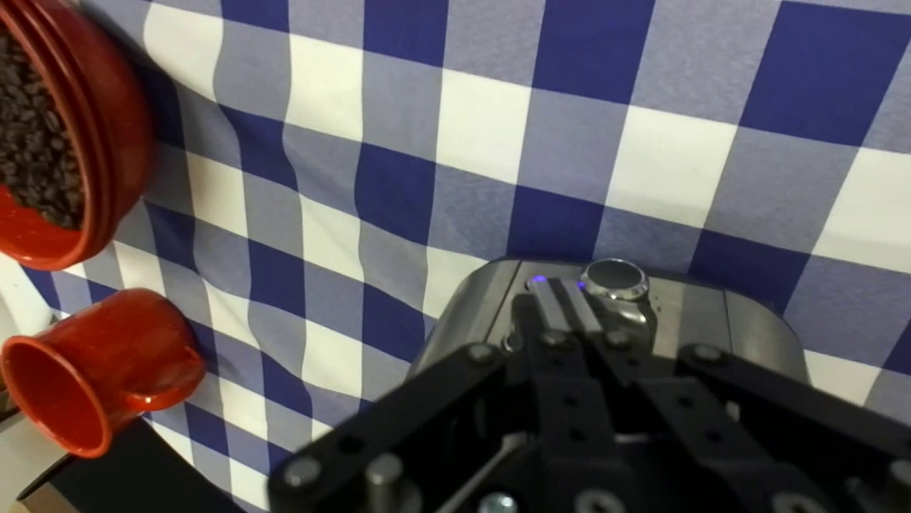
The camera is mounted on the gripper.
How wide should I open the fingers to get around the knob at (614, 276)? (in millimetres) 25
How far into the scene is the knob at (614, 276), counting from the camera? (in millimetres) 201
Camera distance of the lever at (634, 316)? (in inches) 7.6
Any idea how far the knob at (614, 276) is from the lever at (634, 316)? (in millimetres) 17
